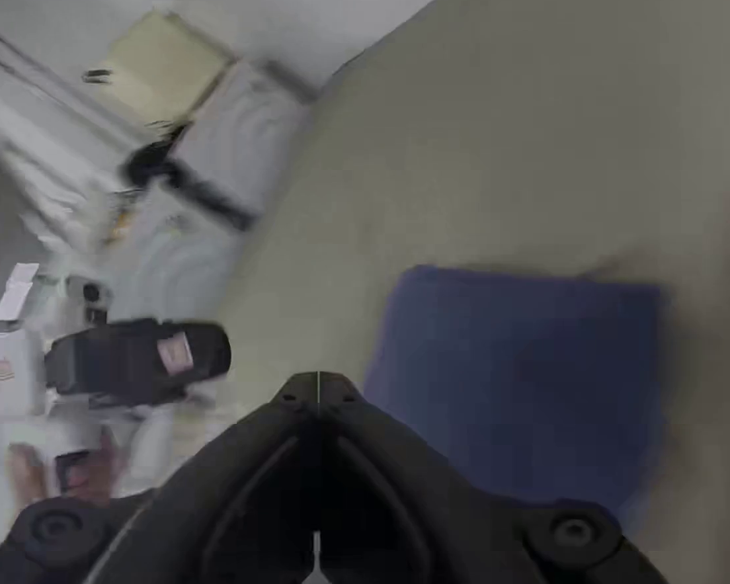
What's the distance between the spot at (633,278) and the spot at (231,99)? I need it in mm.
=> 1371
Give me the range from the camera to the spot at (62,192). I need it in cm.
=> 231.5
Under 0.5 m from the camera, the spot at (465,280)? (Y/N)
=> Y
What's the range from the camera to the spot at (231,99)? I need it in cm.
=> 118.7
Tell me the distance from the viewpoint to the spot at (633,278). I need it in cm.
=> 20.7
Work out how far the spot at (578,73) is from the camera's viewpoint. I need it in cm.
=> 30.4
